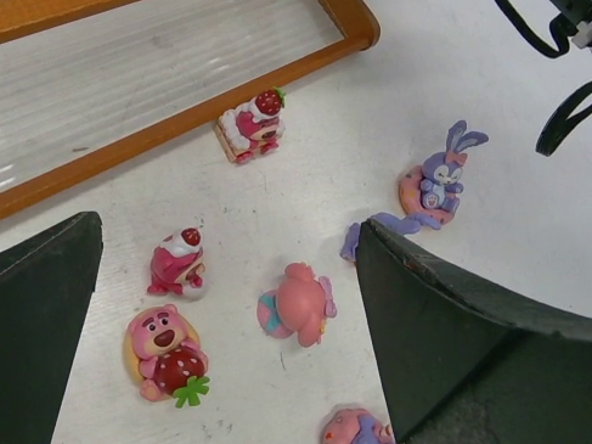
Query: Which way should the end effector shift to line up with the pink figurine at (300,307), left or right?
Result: Right.
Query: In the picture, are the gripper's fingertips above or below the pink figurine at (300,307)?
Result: Above.
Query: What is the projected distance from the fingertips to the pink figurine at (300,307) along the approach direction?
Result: 0.059 meters.
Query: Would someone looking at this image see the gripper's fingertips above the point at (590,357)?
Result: Yes.
